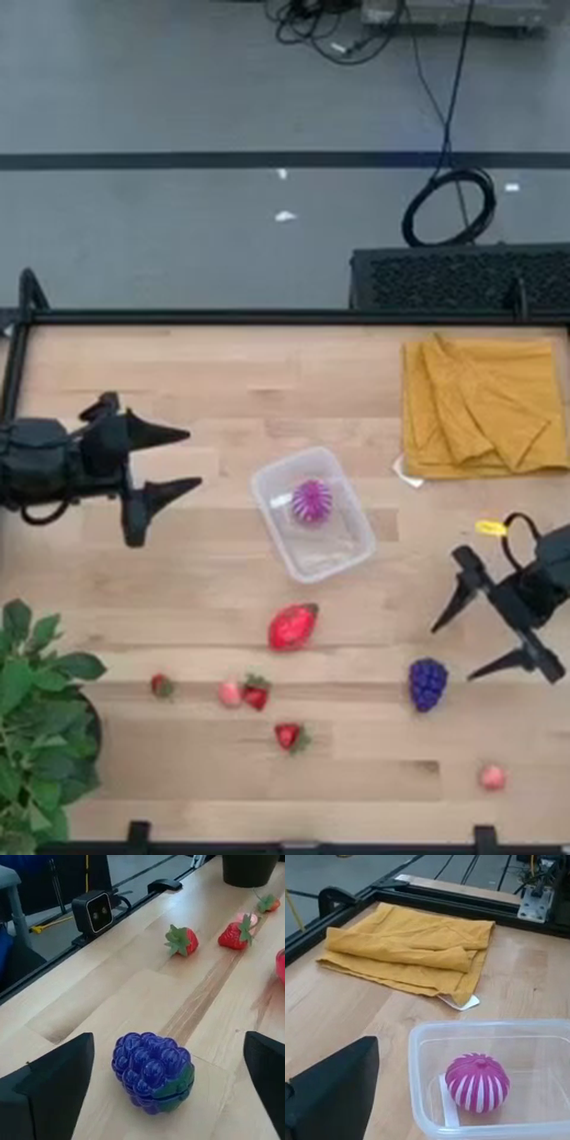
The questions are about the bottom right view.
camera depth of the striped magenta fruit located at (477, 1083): 30.4 centimeters.
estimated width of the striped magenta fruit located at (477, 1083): 5.6 centimeters.
